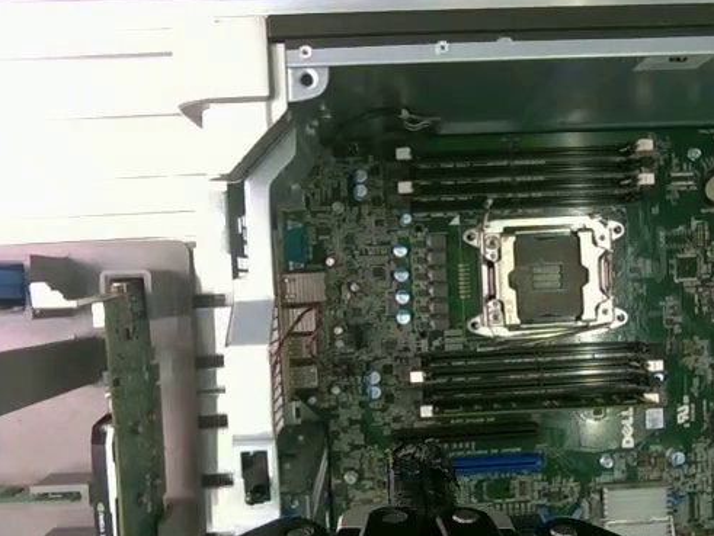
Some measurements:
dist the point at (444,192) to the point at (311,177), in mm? 83 millimeters.
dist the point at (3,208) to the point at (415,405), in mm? 297 millimeters.
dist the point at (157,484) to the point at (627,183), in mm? 343 millimeters.
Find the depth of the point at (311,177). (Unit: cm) 36.2 centimeters.
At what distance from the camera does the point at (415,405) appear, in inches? 14.0 inches.
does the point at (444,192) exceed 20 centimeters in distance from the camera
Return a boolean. True
